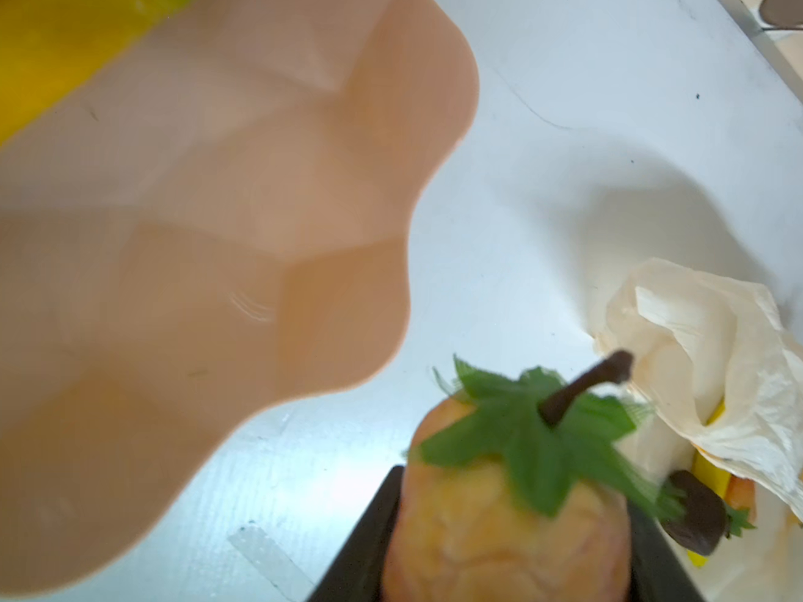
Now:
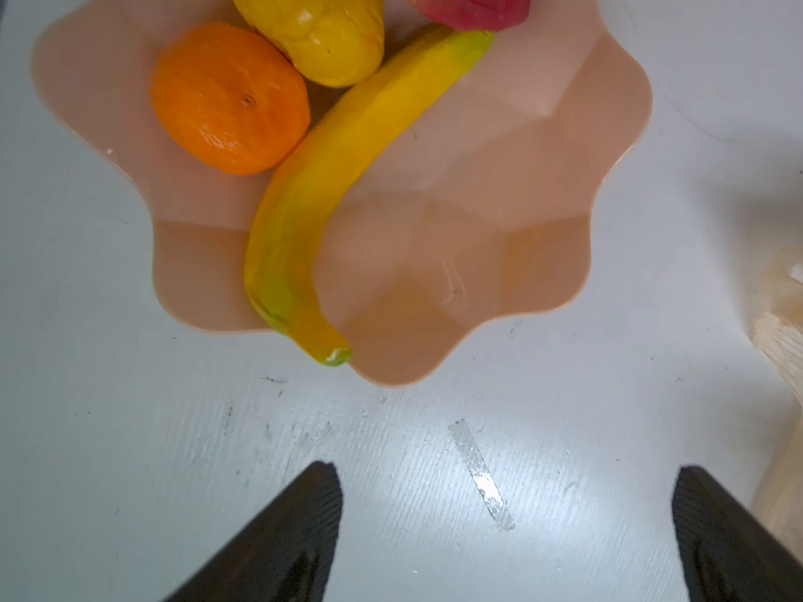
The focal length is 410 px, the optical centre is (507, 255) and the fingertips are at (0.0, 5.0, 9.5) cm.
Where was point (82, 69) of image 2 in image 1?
out of view
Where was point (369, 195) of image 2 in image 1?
out of view
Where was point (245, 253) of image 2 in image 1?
out of view
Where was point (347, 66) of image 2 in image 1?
out of view
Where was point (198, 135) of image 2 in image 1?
out of view
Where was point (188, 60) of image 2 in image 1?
out of view
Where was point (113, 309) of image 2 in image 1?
out of view
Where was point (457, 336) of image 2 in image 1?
[207, 446]
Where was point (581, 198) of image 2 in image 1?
[394, 215]
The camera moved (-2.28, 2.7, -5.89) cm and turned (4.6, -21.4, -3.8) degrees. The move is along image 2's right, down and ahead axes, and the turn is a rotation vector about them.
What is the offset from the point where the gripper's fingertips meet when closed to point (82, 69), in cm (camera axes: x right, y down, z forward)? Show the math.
Match in image 1: out of view, so can't triangulate
Depth by eye ≈ 16.1 cm
Right of the camera ≈ -16.8 cm
Down from the camera ≈ -6.9 cm
Offset = (right, down, depth) - fingertips = (-16.8, -6.9, 16.1) - (0.0, 5.0, 9.5) = (-16.8, -11.9, 6.6) cm
Between the fingers? no
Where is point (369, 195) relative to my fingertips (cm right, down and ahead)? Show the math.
Match in image 1: out of view, so can't triangulate
Depth by eye ≈ 24.1 cm
Right of the camera ≈ -8.1 cm
Down from the camera ≈ -3.3 cm
Offset = (right, down, depth) - fingertips = (-8.1, -3.3, 24.1) - (0.0, 5.0, 9.5) = (-8.1, -8.3, 14.6) cm
Between the fingers? no
